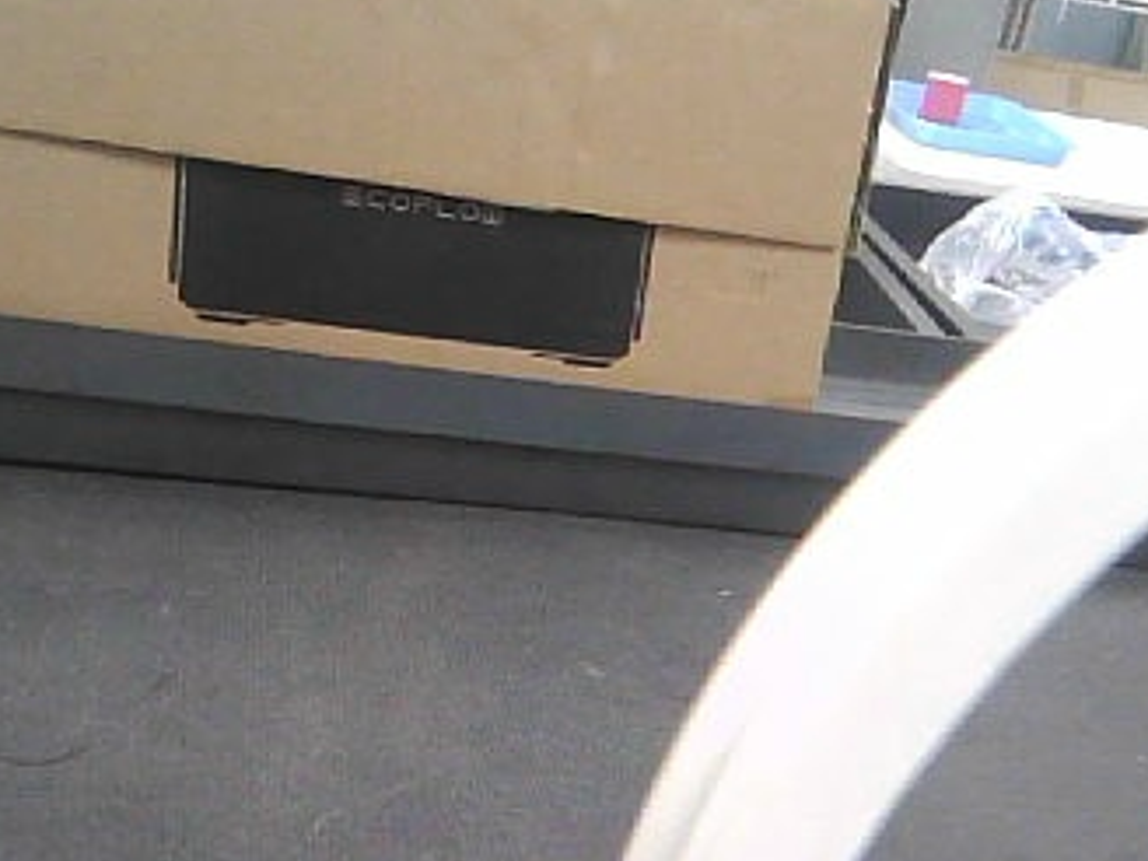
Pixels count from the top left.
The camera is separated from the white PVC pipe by 3 inches.
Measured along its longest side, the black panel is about 10 inches.
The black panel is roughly 3 inches across.
